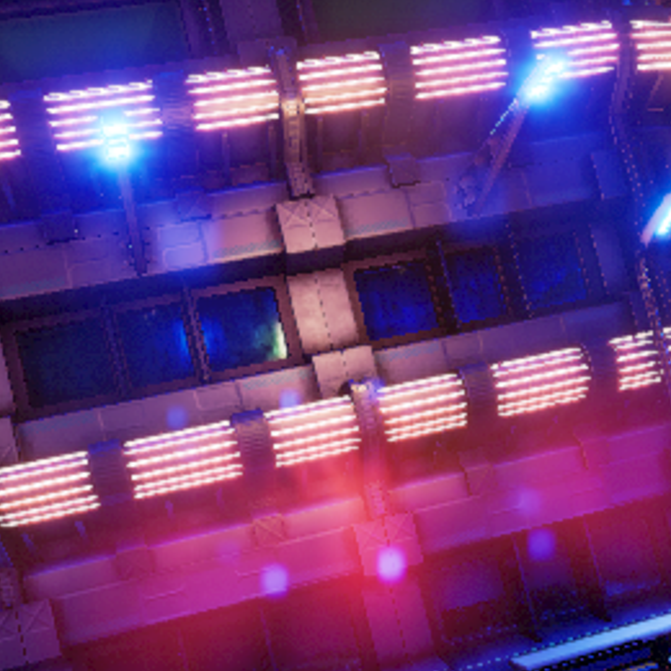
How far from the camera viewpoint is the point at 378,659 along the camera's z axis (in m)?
11.3

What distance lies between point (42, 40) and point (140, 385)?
213 inches

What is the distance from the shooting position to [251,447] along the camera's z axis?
10467 millimetres

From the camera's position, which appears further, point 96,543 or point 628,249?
point 628,249

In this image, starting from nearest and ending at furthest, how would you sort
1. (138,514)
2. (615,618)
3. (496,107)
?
(138,514) → (615,618) → (496,107)

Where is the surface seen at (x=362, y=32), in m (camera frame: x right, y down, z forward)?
(0.44, -4.68, 14.20)

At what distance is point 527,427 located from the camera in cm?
1217

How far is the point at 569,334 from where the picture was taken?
12.7 metres

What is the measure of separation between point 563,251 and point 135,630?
888 cm

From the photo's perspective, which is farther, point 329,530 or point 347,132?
point 347,132

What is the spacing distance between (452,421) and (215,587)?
155 inches

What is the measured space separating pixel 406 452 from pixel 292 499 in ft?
5.74

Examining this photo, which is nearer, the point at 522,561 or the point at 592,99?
the point at 522,561

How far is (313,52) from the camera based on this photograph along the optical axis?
13137 mm

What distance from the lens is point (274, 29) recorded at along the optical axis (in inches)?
535

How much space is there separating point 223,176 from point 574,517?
7158mm

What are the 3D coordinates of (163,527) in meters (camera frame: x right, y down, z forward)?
(-2.35, 2.68, 11.05)

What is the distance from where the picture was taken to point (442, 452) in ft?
38.0

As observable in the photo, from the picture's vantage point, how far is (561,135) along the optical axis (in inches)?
536

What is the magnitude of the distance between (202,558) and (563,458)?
548cm

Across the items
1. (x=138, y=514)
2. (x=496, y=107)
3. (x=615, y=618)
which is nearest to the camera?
(x=138, y=514)

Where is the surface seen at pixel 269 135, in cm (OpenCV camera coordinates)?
(-91, -266, 1212)

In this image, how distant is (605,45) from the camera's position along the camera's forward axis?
1304 centimetres
